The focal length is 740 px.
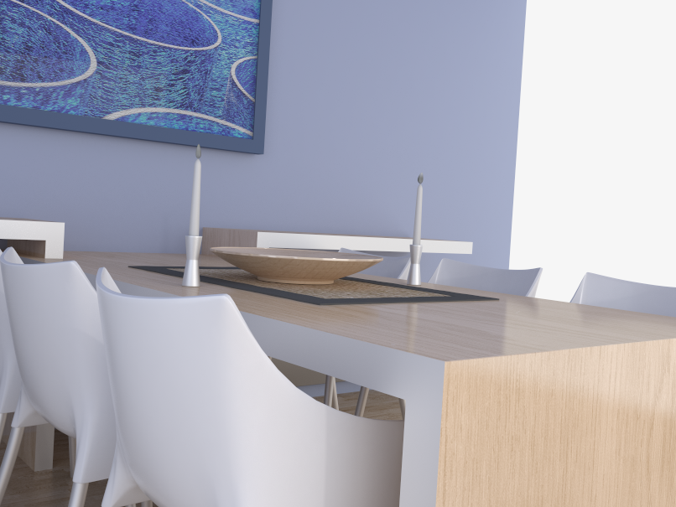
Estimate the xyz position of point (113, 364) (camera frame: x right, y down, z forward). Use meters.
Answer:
(-0.34, 0.17, 1.14)

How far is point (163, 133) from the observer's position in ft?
10.3

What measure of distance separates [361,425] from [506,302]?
2.83ft

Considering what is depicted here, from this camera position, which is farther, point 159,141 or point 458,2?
point 458,2

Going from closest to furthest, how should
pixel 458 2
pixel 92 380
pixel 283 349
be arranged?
pixel 283 349 → pixel 92 380 → pixel 458 2

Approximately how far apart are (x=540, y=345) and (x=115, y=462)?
761 mm

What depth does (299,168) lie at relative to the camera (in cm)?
367

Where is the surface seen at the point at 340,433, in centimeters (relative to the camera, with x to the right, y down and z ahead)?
(0, 26, 109)

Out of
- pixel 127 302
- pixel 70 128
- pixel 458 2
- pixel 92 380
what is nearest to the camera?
pixel 127 302

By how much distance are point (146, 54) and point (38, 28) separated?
0.43m

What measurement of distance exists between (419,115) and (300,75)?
827 mm

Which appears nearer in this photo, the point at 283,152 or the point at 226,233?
the point at 226,233

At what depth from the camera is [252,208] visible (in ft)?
11.5

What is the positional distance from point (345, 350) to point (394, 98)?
10.0 ft

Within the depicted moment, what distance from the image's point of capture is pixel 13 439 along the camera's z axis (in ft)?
5.82

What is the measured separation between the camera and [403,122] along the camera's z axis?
4.07 metres

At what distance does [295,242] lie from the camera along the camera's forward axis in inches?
123

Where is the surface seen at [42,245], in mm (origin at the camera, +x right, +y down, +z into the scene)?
(-994, -26, 2518)

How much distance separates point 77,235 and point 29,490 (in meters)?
1.06

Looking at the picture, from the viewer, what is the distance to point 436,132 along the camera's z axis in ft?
13.9

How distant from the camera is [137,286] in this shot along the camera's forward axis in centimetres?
176

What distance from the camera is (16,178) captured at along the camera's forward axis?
2855 millimetres

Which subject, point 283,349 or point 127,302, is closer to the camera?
point 127,302
